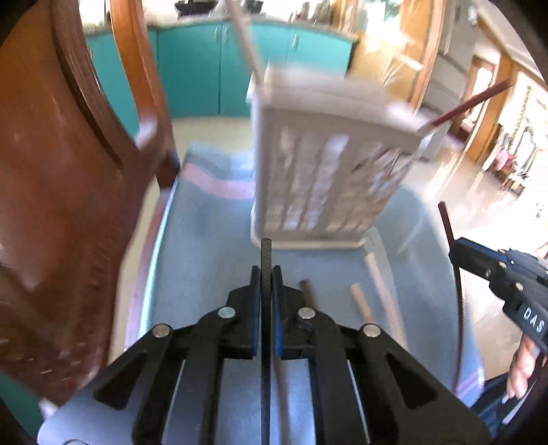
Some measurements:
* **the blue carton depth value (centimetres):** can't see any blue carton
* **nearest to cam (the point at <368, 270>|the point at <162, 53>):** point at <368, 270>
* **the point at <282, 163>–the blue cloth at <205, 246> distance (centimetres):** 11.5
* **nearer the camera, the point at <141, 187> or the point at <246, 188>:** point at <141, 187>
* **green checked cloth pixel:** no green checked cloth visible
